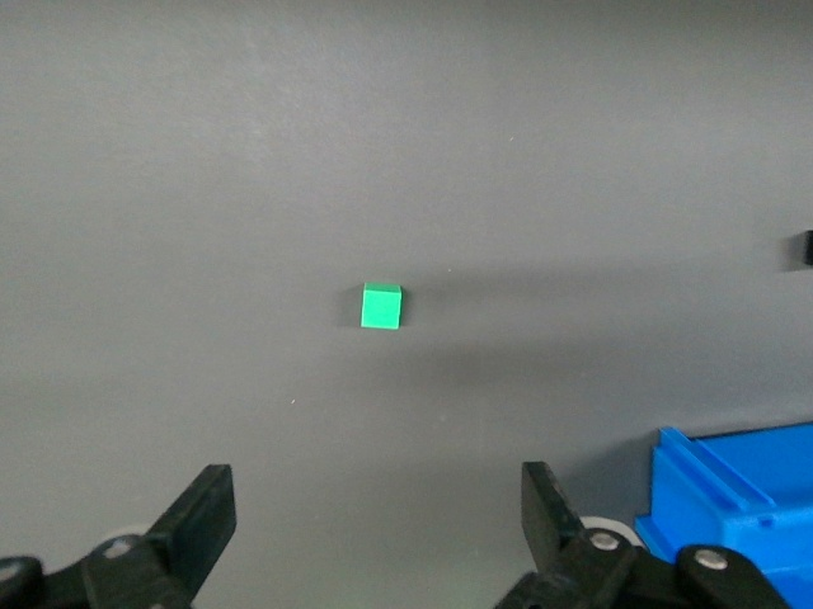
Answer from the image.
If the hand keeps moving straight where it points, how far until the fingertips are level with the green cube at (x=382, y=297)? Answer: I'd say 307 mm.
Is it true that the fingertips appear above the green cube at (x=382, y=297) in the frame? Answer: No.
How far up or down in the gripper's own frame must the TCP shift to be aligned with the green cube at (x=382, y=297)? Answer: Move the gripper 47 mm up.
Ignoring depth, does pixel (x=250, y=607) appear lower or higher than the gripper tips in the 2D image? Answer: In the 2D image, pixel (x=250, y=607) appears lower than the gripper tips.
